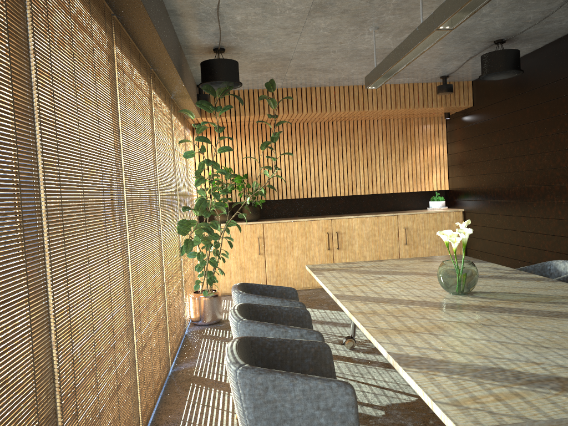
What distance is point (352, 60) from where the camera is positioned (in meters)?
6.67

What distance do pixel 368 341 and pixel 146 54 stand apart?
3.84 metres

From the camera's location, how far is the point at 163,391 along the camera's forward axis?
14.8 ft

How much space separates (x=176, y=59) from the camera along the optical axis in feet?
16.7

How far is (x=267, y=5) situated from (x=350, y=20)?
0.99m

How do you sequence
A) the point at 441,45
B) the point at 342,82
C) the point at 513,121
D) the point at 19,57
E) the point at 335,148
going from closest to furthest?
the point at 19,57, the point at 441,45, the point at 513,121, the point at 342,82, the point at 335,148

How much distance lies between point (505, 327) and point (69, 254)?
2.34m

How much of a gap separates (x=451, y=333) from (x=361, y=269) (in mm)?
2335

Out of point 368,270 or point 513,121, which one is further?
point 513,121

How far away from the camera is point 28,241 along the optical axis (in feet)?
6.20

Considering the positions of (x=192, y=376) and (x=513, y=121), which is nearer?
(x=192, y=376)

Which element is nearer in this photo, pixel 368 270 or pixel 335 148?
pixel 368 270

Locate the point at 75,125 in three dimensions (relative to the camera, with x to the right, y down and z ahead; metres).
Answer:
(-1.06, -0.44, 2.50)

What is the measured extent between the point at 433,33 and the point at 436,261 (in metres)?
2.52

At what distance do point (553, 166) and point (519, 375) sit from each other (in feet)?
16.9

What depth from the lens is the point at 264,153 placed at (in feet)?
30.5

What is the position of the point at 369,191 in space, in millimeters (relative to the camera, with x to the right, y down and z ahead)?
(1651, -425, 9537)

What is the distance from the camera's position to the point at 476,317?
9.91ft

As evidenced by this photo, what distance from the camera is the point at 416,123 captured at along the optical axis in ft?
31.3

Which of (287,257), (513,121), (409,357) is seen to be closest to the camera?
(409,357)

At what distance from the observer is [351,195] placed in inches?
381

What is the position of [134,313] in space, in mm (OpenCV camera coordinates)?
(-1079, 727, 3552)

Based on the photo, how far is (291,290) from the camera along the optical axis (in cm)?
479
